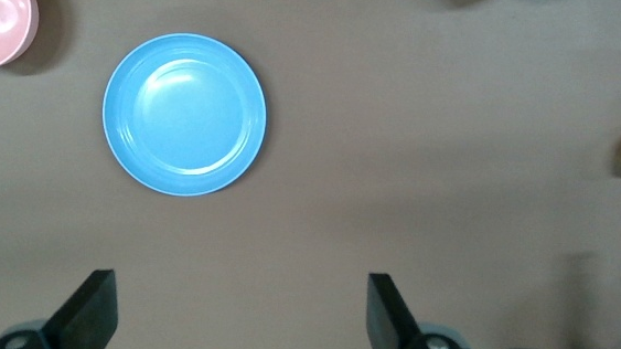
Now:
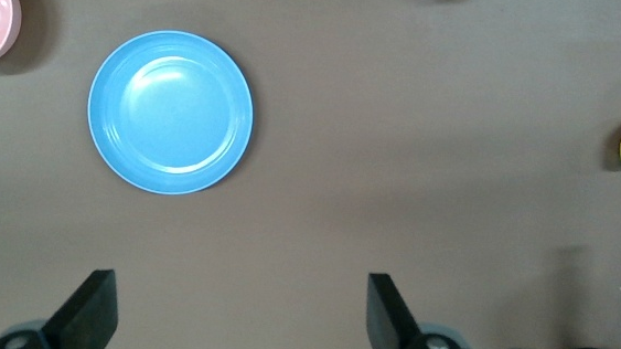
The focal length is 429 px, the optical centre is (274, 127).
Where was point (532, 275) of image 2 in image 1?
[540, 281]
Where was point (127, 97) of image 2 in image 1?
[141, 99]
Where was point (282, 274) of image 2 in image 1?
[292, 276]
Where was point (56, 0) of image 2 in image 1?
[73, 2]
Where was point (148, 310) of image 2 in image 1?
[158, 311]
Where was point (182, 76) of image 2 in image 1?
[196, 79]
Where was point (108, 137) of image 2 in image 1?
[122, 138]
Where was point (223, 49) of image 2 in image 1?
[237, 52]
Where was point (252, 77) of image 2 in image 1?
[265, 81]
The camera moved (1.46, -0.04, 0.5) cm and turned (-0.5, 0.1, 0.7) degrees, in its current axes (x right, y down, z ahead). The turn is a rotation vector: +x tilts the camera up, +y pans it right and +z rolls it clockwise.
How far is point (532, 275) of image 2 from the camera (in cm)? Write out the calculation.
Match in image 1: (540, 281)
Lens distortion: small
With the camera's turn undone = (540, 281) rotated by (0.5, -0.1, -0.7) degrees = (540, 273)
Disparity in x = 540 - 532 = 8 px, too small to triangulate
Depth by eye ≈ 57.3 cm
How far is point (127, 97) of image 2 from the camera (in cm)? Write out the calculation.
Match in image 1: (141, 99)
Lens distortion: small
With the camera's turn undone = (141, 99) rotated by (0.5, -0.1, -0.7) degrees = (140, 97)
Disparity in x = 140 - 127 = 13 px
Pixels from centre = 140 - 274 = -134 px
Depth = (focal length × move right - pixels from centre × move ahead) / disparity = (429 × 1.46 - (-134) × 0.5) / 13 = (626.34 - (-67)) / 13 = 693.34 / 13 = 53.3 cm
